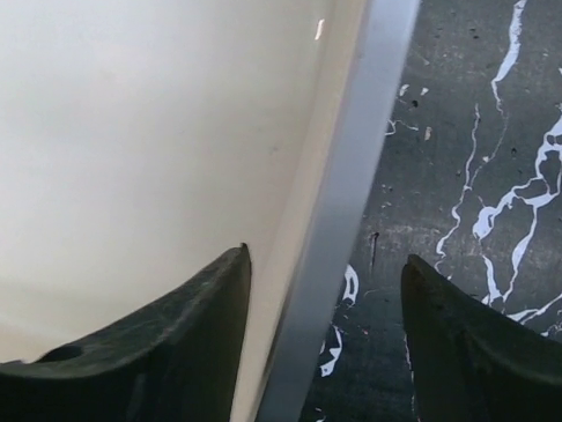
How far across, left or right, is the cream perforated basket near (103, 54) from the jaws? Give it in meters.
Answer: That's 0.122 m to the left.
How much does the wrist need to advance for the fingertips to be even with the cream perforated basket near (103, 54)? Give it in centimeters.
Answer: That'd be 14.8 cm.
